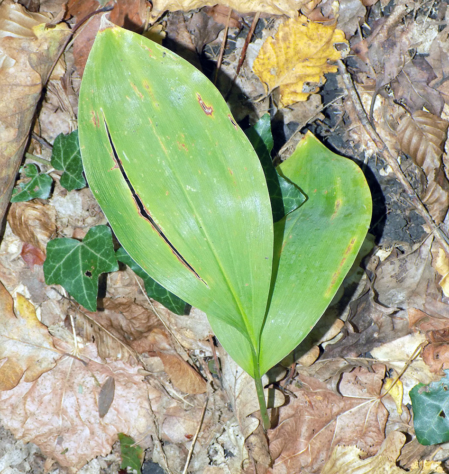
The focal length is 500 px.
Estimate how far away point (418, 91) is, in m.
0.262
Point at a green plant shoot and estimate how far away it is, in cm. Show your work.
Location: (215, 202)
Opposite edges: (89, 54), (317, 318)
Size in the image = sqrt((317 - 89)**2 + (318 - 54)**2) = 349 px
Actual size ~ 13.3 cm
Depth = focal length * actual size / size in the image = 500 * 13.3 / 349 = 19.1 cm
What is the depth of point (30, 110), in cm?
25.0
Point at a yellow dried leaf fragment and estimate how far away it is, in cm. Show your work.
Location: (298, 58)
Opposite edges: (266, 89), (335, 24)
Size in the image = sqrt((335 - 266)**2 + (89 - 24)**2) = 95 px
Actual size ~ 5.0 cm
Depth = focal length * actual size / size in the image = 500 * 5.0 / 95 = 26.3 cm
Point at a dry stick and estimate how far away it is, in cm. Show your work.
Location: (243, 52)
Opposite edges: (226, 99), (259, 11)
Size in the image = sqrt((259 - 226)**2 + (99 - 11)**2) = 94 px
Actual size ~ 4.9 cm
Depth = focal length * actual size / size in the image = 500 * 4.9 / 94 = 26.1 cm
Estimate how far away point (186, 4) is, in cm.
25.7
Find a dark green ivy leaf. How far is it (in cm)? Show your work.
Location: (274, 181)
Opposite edges: (257, 123), (289, 212)
Size in the image = sqrt((289 - 257)**2 + (212 - 123)**2) = 95 px
Actual size ~ 4.2 cm
Depth = focal length * actual size / size in the image = 500 * 4.2 / 95 = 22.1 cm
